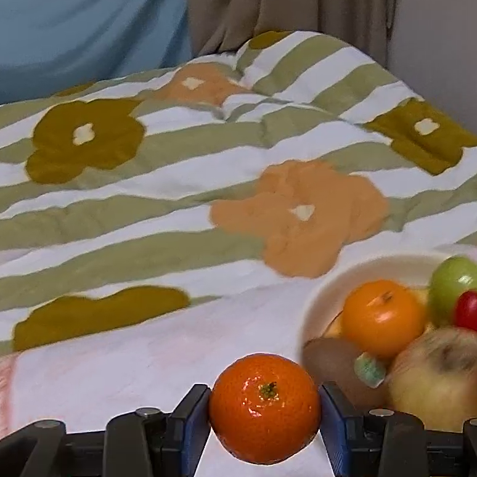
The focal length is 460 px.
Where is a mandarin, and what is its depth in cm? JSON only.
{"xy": [265, 407], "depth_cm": 13.3}
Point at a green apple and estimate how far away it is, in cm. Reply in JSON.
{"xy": [456, 282], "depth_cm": 31.7}
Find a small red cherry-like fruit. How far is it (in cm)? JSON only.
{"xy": [472, 310], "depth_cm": 28.5}
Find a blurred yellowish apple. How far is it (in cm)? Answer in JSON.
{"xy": [444, 377], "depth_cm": 24.5}
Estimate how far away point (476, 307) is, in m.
0.285
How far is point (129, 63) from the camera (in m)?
1.276
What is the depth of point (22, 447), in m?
0.087
